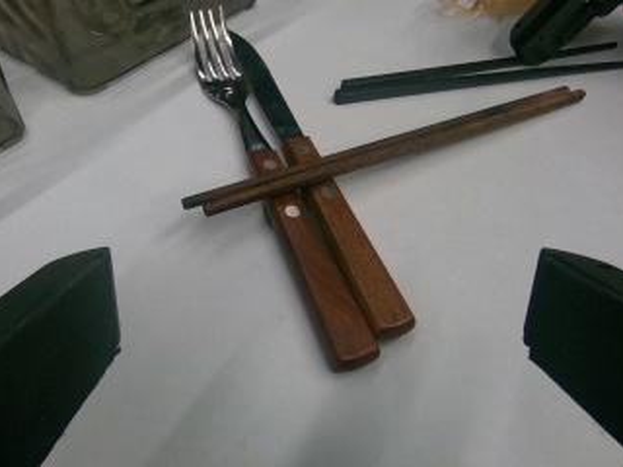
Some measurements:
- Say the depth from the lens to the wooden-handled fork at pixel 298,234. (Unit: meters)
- 0.157 m
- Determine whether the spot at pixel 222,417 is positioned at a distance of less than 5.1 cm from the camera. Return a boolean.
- false
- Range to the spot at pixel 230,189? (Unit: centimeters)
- 15.6 cm
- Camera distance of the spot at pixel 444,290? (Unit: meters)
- 0.166 m
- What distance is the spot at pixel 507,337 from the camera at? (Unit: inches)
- 6.2 in
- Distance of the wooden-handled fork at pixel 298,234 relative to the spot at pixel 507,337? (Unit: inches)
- 3.3 in
